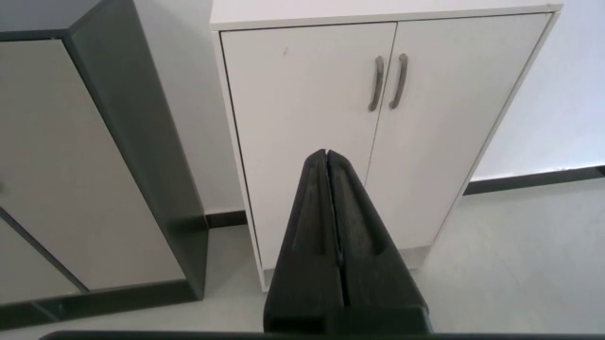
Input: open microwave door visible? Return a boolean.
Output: false
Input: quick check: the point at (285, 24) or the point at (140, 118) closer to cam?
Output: the point at (285, 24)
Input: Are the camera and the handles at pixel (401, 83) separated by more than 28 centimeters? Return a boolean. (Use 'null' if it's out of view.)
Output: true
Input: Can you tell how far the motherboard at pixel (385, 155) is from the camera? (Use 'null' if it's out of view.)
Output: null
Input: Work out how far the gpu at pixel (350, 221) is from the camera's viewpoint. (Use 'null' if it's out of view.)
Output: null
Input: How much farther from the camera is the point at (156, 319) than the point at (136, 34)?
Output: approx. 30.7 centimeters
